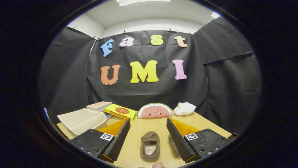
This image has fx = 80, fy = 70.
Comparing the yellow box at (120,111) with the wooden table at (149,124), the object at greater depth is the yellow box.
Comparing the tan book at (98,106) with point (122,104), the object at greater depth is point (122,104).
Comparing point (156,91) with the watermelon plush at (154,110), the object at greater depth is point (156,91).
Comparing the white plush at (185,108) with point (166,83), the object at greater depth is point (166,83).
